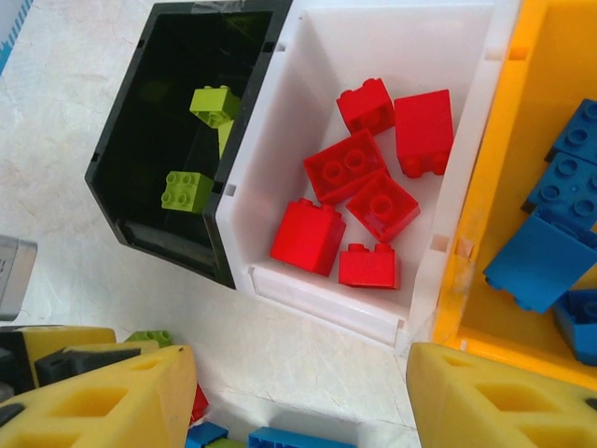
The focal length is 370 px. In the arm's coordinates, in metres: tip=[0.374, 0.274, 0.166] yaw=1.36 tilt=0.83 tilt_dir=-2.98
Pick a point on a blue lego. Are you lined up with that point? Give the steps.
Blue lego: at (550, 252)
Where the gripper would land if lowered straight down: (380, 348)
Gap right in the picture ~ 0.083 m
Gap up in the picture ~ 0.041 m
Picture right, in the arm's axes = (cos(yaw), sin(yaw)) = (cos(1.36), sin(1.36)) = (0.209, 0.978)
Picture up, in the arm's axes = (-sin(yaw), cos(yaw)) = (-0.978, 0.209)
Move = gap right * picture right + gap up * picture up = 0.083 * (0.209, 0.978) + 0.041 * (-0.978, 0.209) = (-0.023, 0.090) m
New position = tip + move = (0.374, 0.274) + (-0.023, 0.090) = (0.351, 0.364) m
Distance to move = sqrt((-0.023)**2 + 0.090**2) = 0.093 m
Lined up (within 0.02 m)? 0.093 >= 0.02, so no
